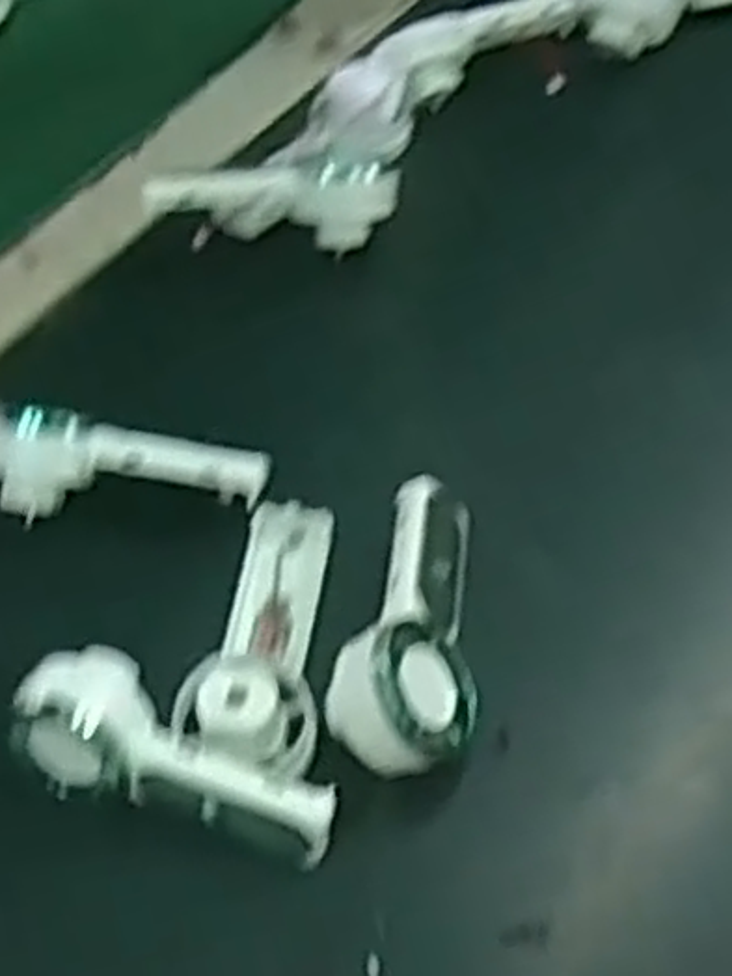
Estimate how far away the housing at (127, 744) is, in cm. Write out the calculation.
Endpoints: (13, 699), (337, 796)
Real span ~ 9.2 cm
Apparent span = sqrt((337 - 13)**2 + (796 - 699)**2) = 338 px
Focal length ~ 1330 px
Distance = focal length * real span / apparent span = 1330 * 9.2 / 338 = 36.2 cm
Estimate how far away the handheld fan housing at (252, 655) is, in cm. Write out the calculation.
Endpoints: (322, 508), (236, 759)
Real span ~ 7.6 cm
Apparent span = sqrt((322 - 236)**2 + (759 - 508)**2) = 265 px
Distance = focal length * real span / apparent span = 1330 * 7.6 / 265 = 38.1 cm
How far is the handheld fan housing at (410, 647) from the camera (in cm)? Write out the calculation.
Endpoints: (467, 507), (377, 775)
Real span ~ 8.0 cm
Apparent span = sqrt((467 - 377)**2 + (775 - 507)**2) = 283 px
Distance = focal length * real span / apparent span = 1330 * 8.0 / 283 = 37.6 cm
